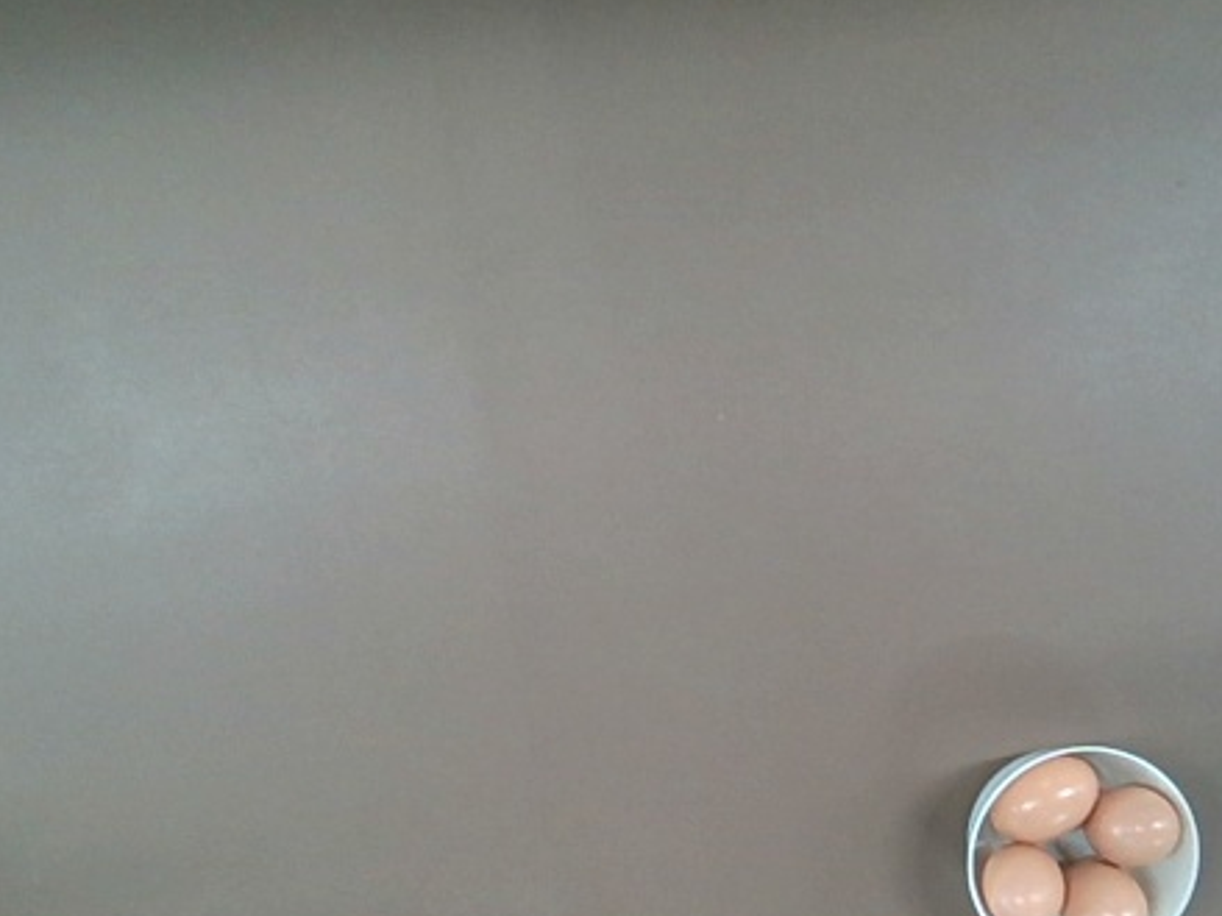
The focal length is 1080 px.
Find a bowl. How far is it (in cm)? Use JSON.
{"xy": [1170, 881], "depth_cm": 54.3}
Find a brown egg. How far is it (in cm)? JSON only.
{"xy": [1045, 803], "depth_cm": 54.1}
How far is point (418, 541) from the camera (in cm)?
56.9
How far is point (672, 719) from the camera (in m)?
0.579
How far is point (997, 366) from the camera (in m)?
0.558
